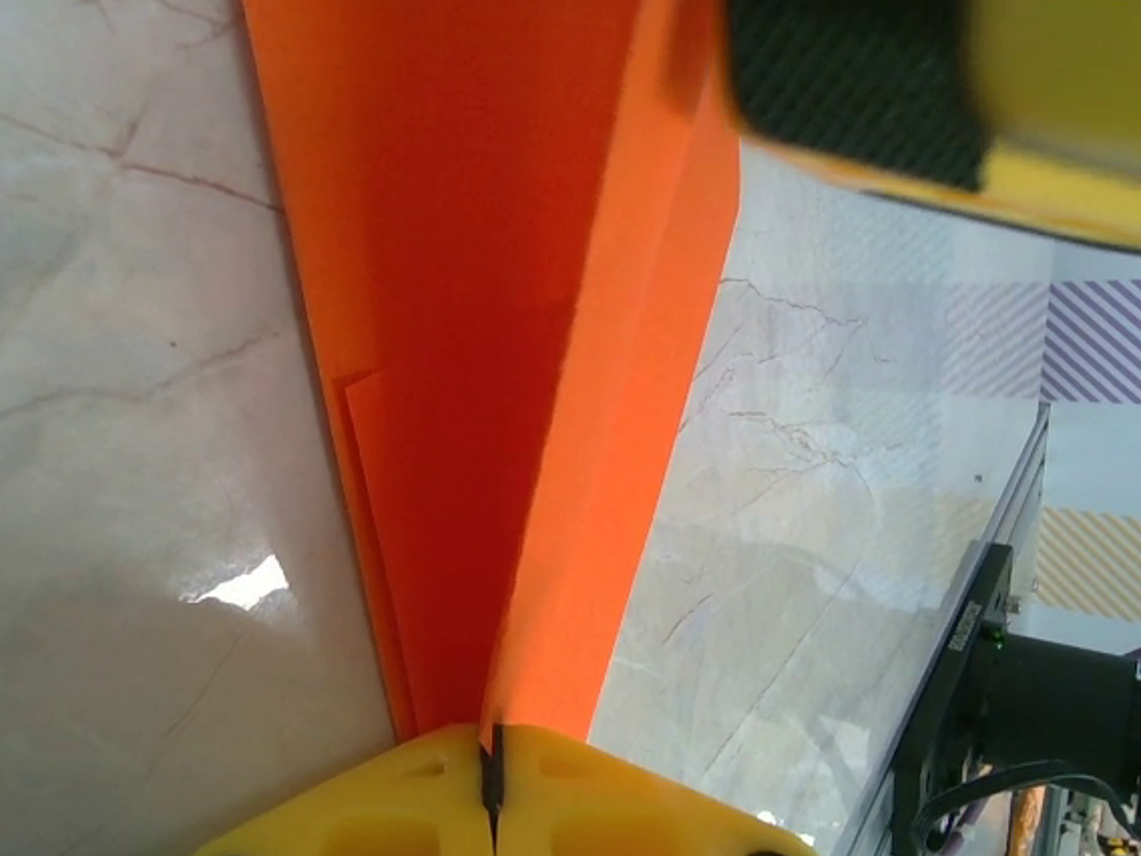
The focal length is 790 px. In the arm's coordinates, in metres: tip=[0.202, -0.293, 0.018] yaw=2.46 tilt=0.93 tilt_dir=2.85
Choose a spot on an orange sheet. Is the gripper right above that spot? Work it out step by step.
Orange sheet: pixel (507, 161)
Going straight down, the gripper lands at: (460, 755)
Gap right in the image ~ -0.002 m
Gap up in the image ~ 0.068 m
Image right, in the arm's axes = (cos(yaw), sin(yaw)) = (cos(2.46), sin(2.46)) = (-0.777, 0.630)
Image up, in the arm's axes = (-sin(yaw), cos(yaw)) = (-0.630, -0.777)
Move = gap right * image right + gap up * image up = -0.002 * (-0.777, 0.630) + 0.068 * (-0.630, -0.777) = (-0.041, -0.054) m
Goal = tip + move = (0.202, -0.293) + (-0.041, -0.054) = (0.161, -0.347) m
Length of the move = sqrt((-0.041)**2 + (-0.054)**2) = 0.068 m
Lined up (within 0.02 m)? 0.068 >= 0.02, so no
